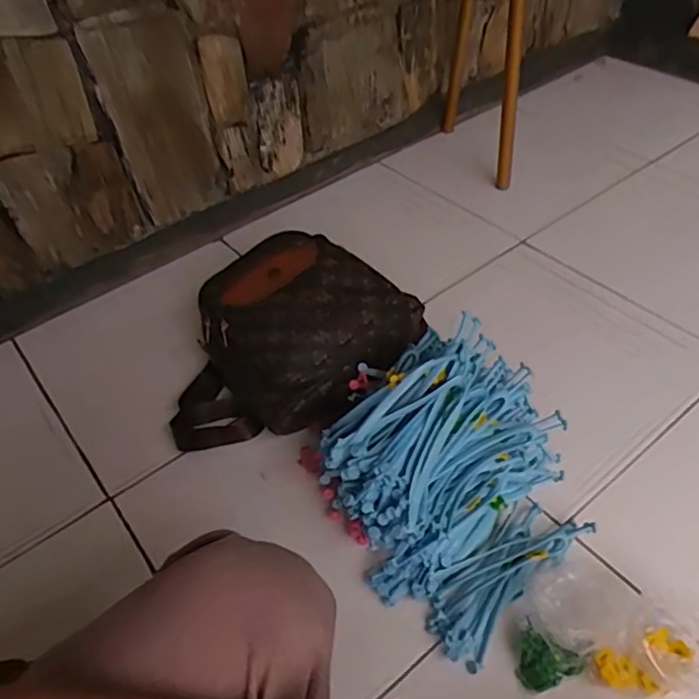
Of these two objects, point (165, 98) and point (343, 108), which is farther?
point (343, 108)

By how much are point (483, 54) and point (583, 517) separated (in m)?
1.01

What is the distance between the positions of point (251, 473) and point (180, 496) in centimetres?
9.3

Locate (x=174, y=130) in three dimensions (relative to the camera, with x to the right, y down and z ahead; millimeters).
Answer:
(-280, -350, 992)

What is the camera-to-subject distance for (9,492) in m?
0.79

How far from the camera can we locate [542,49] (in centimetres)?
144.3

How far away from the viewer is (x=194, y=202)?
3.548ft

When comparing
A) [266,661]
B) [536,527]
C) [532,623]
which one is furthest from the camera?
[536,527]

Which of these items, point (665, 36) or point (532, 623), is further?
point (665, 36)

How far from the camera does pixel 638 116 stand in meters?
1.39

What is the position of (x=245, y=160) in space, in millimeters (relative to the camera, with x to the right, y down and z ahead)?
(-180, -327, 1074)

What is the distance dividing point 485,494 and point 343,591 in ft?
0.63

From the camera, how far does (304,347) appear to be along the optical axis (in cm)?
76.9

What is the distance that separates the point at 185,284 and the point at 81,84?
1.185 ft

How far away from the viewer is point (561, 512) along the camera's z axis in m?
0.73

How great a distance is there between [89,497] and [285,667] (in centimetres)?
53.0

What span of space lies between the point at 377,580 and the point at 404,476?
0.405 ft

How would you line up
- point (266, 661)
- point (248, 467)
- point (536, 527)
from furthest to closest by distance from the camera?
1. point (248, 467)
2. point (536, 527)
3. point (266, 661)

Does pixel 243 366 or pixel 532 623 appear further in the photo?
pixel 243 366

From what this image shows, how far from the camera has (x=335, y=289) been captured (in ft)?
2.62

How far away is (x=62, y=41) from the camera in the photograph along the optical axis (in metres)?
0.81

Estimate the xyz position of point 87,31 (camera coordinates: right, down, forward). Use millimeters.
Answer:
(-351, -426, 832)

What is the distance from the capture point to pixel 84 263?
100.9 centimetres
